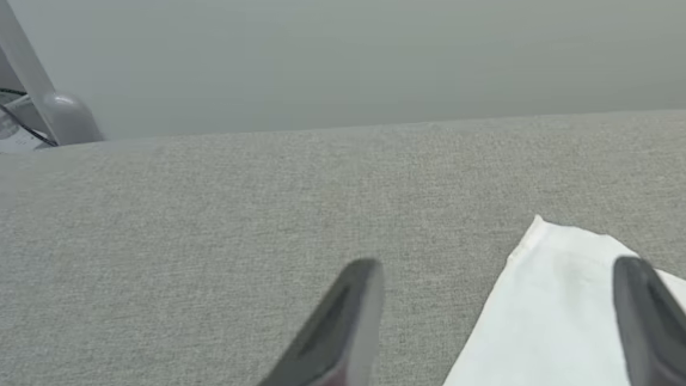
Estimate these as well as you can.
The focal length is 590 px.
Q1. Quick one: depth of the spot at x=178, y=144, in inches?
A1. 15.7in

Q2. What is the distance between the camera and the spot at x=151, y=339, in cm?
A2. 26.5cm

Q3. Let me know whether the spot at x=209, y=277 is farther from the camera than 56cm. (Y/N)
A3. N

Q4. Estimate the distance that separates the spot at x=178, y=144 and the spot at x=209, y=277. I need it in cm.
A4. 13.9cm

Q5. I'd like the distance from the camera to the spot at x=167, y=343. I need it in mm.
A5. 262mm

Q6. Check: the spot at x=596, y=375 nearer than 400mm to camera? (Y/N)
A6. Y

